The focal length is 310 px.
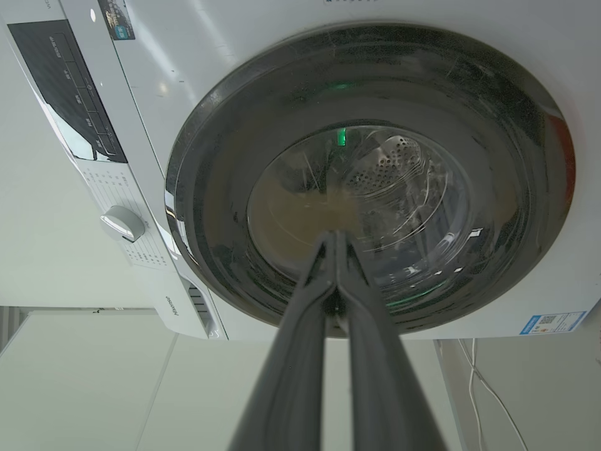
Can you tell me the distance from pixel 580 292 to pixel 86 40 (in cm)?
81.7

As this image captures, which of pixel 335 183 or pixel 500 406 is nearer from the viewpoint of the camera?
pixel 335 183

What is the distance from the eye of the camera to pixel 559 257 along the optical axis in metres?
0.453

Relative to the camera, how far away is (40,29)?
350 millimetres

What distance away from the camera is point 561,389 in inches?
25.80

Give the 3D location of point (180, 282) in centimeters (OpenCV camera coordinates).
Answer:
(-20.6, 9.7, 55.6)

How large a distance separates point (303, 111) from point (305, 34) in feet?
0.226

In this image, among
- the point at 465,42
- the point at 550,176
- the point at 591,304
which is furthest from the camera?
the point at 591,304

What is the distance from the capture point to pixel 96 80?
0.369m

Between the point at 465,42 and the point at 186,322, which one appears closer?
the point at 465,42

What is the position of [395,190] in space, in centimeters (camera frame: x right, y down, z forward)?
(13.4, -5.0, 42.7)

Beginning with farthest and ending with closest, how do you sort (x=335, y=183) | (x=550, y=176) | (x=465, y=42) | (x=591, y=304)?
(x=591, y=304) > (x=335, y=183) > (x=550, y=176) > (x=465, y=42)

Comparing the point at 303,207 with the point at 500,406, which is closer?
the point at 303,207

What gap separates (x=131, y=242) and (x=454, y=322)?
0.579 m

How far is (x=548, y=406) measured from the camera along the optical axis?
2.302 feet

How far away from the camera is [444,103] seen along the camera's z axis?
0.284m

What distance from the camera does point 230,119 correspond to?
0.311m

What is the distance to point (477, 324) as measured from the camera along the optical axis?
22.01 inches

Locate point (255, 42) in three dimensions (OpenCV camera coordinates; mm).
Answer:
(-44, -179, 304)

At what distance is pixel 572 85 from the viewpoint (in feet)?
0.983

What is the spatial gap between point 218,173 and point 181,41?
0.443 feet

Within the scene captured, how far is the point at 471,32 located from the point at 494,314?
0.480 meters

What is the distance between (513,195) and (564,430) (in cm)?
70.3
